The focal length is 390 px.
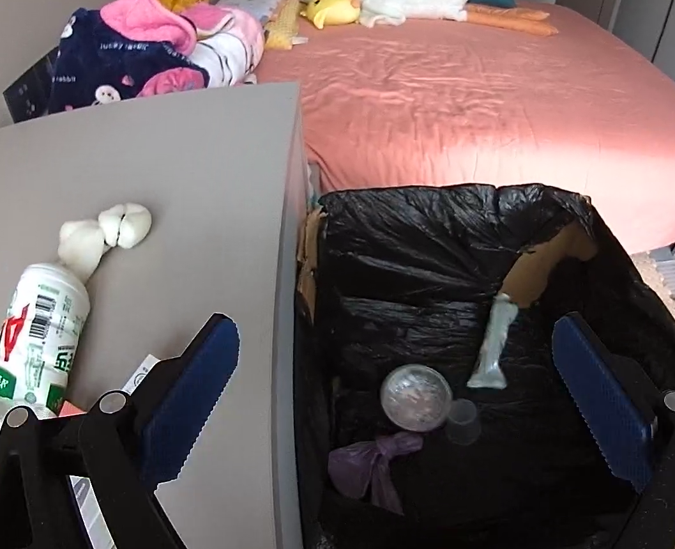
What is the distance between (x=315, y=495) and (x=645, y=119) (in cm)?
126.5

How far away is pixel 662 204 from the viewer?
0.860 m

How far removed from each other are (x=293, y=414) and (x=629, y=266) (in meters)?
0.336

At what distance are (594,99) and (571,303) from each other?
34.22 inches

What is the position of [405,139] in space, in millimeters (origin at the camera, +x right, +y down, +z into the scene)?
(144, -291, 806)

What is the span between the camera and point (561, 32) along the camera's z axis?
1265mm

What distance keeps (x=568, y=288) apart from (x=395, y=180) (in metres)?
0.484

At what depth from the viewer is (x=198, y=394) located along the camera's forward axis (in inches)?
3.60

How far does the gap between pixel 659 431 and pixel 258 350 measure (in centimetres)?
18.6

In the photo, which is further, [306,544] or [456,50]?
[456,50]

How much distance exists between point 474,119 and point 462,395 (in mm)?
666

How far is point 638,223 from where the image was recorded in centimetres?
92.7

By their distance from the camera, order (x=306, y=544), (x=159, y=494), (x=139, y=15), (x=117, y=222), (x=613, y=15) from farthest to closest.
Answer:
1. (x=613, y=15)
2. (x=139, y=15)
3. (x=117, y=222)
4. (x=306, y=544)
5. (x=159, y=494)

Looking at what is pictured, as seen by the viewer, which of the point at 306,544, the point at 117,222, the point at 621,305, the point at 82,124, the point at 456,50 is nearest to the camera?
the point at 306,544

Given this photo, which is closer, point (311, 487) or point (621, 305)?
point (311, 487)

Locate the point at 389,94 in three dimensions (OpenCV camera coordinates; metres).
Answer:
(0.122, -0.449, 0.913)

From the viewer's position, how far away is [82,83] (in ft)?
1.551

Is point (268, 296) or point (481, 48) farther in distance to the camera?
point (481, 48)

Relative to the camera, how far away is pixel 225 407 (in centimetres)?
19.0

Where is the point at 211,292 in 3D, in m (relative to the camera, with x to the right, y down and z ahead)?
(-0.077, 0.012, 0.232)

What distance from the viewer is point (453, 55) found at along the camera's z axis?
3.515 ft

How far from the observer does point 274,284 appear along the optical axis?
235mm

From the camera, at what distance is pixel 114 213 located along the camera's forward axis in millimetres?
241
